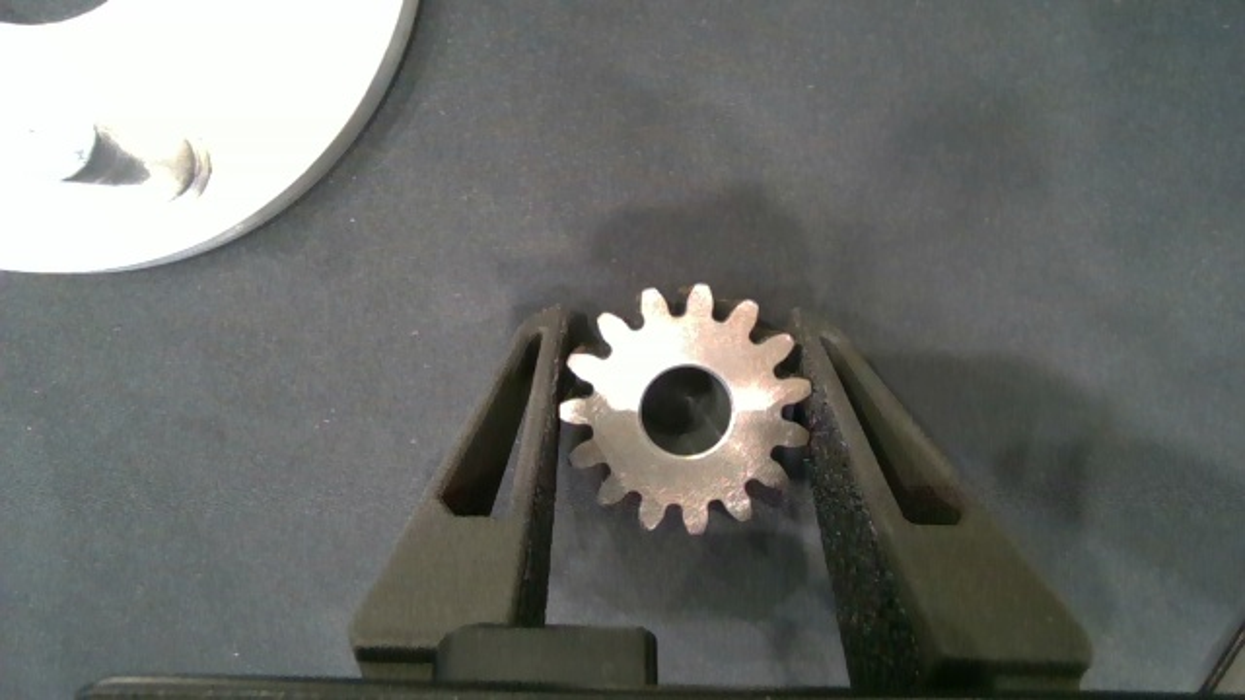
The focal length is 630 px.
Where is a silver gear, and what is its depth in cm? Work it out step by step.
Location: (685, 341)
Opposite edges: (681, 509), (690, 294)
Size in pixels = √((690 − 681)² + (509 − 294)²) = 215 px
Physical size ≈ 3.9 cm
Distance = focal length × physical size ÷ size in pixels = 630 × 3.9 ÷ 215 = 11.4 cm
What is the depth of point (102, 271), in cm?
12.1
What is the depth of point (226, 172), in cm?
11.7
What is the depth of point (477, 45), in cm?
12.4
